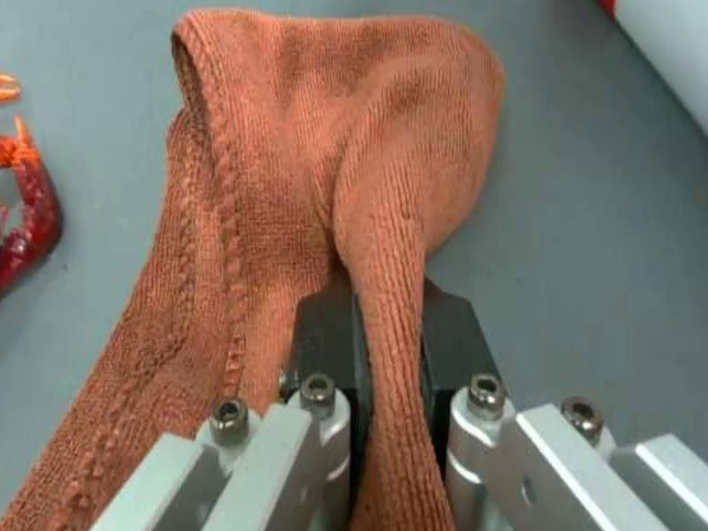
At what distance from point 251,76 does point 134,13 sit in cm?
15.4

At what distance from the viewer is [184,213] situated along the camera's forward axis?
0.144 m

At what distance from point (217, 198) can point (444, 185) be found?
7.0cm

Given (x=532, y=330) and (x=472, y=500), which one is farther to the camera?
(x=532, y=330)

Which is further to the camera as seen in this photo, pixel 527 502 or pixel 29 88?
pixel 29 88

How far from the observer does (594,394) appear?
0.381 ft

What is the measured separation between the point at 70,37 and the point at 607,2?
273mm

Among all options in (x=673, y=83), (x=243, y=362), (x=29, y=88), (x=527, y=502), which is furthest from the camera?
(x=29, y=88)

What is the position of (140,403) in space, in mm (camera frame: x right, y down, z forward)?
(-56, 27, 116)

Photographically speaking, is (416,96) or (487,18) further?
(487,18)

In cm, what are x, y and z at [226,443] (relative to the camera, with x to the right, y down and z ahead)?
(-2.5, 2.6, 8.7)

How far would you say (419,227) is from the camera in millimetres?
126

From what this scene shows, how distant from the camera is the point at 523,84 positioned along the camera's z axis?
0.189 metres

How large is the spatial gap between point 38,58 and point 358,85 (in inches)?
7.41

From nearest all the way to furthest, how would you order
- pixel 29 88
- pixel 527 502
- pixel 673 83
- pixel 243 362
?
1. pixel 527 502
2. pixel 243 362
3. pixel 673 83
4. pixel 29 88

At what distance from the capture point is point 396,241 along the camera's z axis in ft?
0.394

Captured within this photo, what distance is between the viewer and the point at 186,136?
15.6 cm

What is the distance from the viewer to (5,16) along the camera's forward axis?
26.8 cm

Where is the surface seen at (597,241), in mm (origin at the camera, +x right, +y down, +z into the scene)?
(75, -5, 142)

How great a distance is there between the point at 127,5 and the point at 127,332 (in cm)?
20.1

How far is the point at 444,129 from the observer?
5.76 inches

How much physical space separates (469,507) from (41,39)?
0.286 metres

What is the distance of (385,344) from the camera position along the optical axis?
4.18 inches
